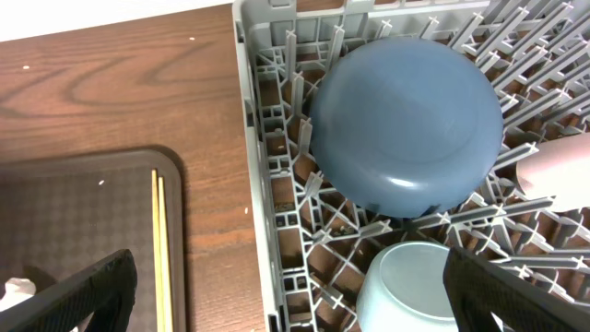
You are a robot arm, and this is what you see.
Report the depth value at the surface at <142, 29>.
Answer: 42.8 cm
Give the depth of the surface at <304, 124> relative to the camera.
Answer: 29.4 cm
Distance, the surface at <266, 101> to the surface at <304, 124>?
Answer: 12.1 cm
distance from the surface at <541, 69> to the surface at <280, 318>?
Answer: 42.9 cm
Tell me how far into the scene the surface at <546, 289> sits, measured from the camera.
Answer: 31.9 cm
